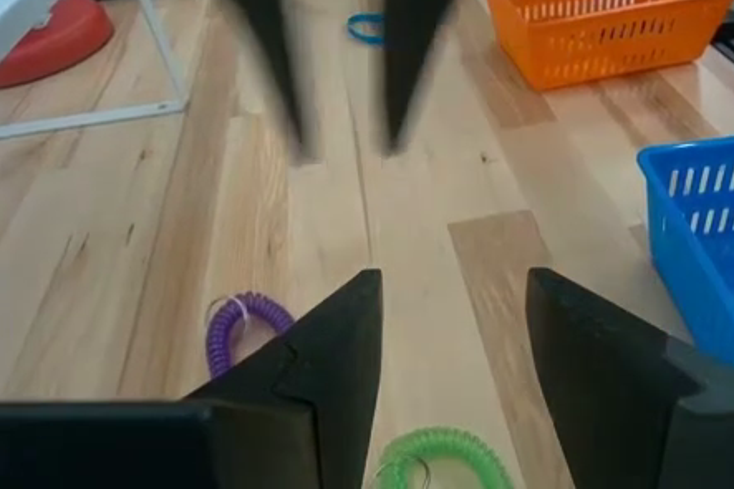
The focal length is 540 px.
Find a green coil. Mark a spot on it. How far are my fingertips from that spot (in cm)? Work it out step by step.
Where the fingertips would meet: at (460, 289), depth ≈ 11.0 cm
Green coil: at (428, 445), depth ≈ 20.4 cm
Ahead = object depth - fingertip depth = 20.4 - 11.0 = 9.4 cm
Right of the fingertips ≈ -0.4 cm
Down from the fingertips ≈ 7.6 cm
Straight-line distance = √(ahead² + right² + down²) = √(9.4² + (-0.4)² + 7.6²) = 12.1 cm
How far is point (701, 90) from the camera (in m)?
0.360
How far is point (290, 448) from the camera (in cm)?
4.9
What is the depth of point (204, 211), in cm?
31.9
